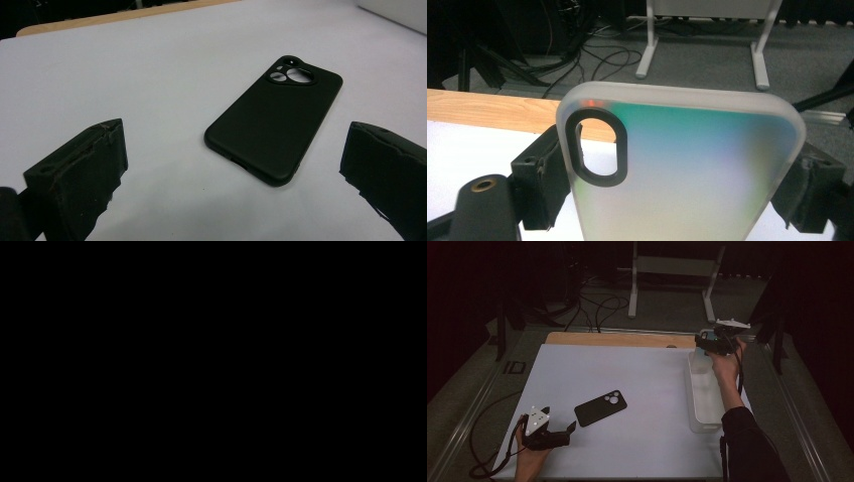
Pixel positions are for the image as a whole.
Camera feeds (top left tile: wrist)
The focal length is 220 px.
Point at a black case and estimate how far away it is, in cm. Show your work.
Position in the image: (274, 120)
Edge pixels: (244, 93), (313, 136)
Size in the image = sqrt((313 - 244)^2 + (136 - 93)^2) = 81 px
Physical size: about 7.6 cm
Depth = focal length * physical size / size in the image = 220 * 7.6 / 81 = 20.6 cm
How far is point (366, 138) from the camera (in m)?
0.078
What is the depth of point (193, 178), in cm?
16.5
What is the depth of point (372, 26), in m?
0.356
